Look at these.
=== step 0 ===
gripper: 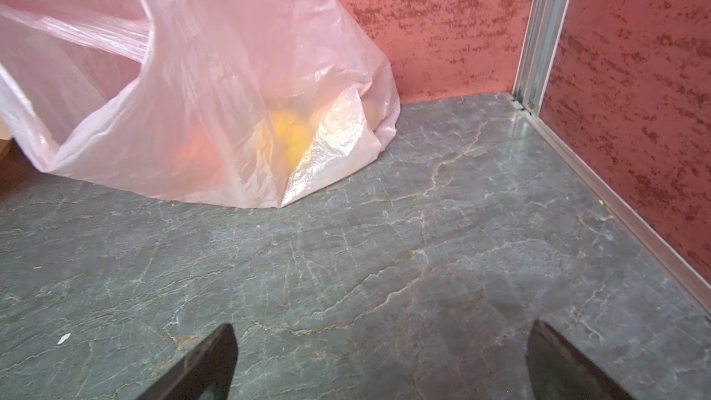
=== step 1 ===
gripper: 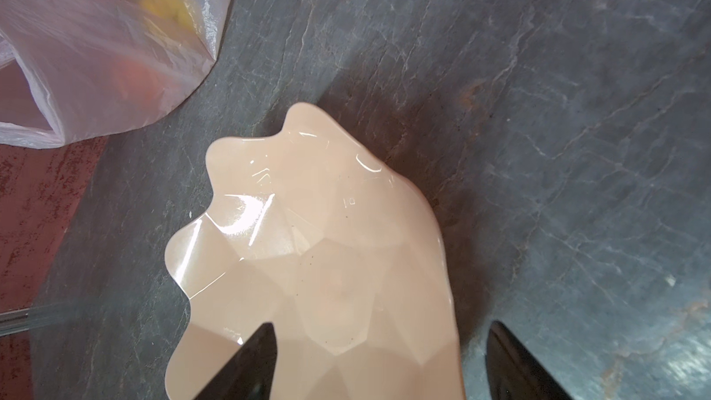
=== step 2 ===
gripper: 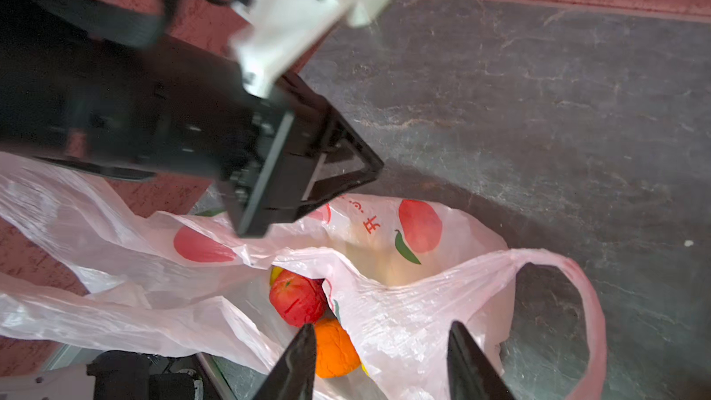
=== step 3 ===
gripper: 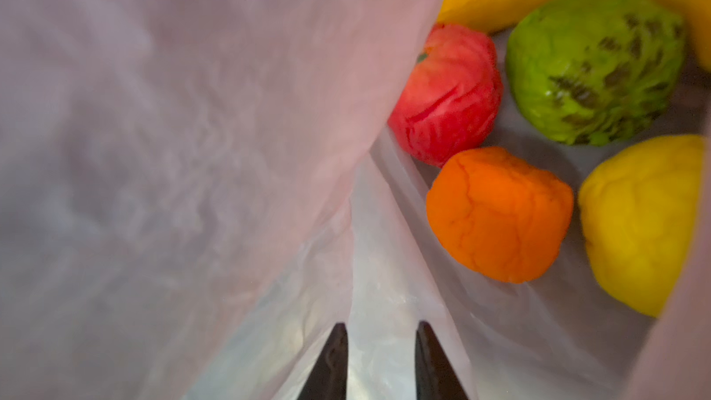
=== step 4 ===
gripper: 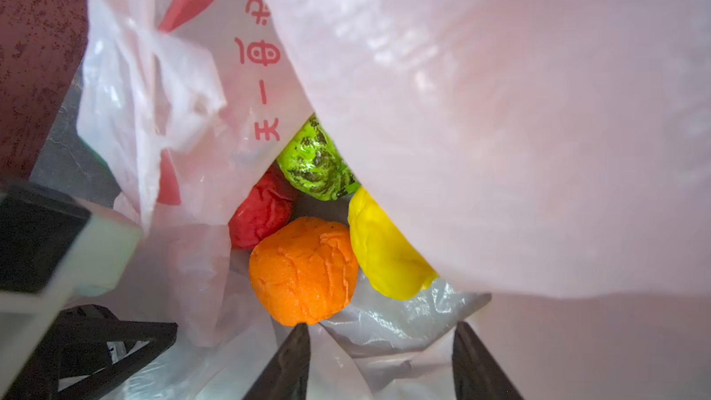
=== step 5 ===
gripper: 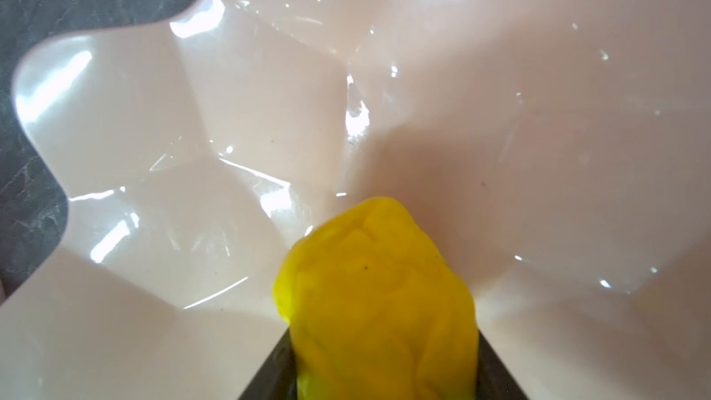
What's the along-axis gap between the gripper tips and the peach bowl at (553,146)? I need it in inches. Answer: 1.2 inches
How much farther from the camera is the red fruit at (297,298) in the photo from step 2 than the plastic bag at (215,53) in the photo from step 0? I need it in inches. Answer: 7.0 inches
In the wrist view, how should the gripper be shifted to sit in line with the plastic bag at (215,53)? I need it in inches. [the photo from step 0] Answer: left 3.5 inches and up 2.7 inches
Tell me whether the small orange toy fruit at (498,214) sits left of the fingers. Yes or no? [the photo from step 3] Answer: no
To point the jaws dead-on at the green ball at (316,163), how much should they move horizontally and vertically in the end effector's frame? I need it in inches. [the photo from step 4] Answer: left 1.4 inches and up 0.3 inches
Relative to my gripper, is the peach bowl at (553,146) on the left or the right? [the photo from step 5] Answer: right
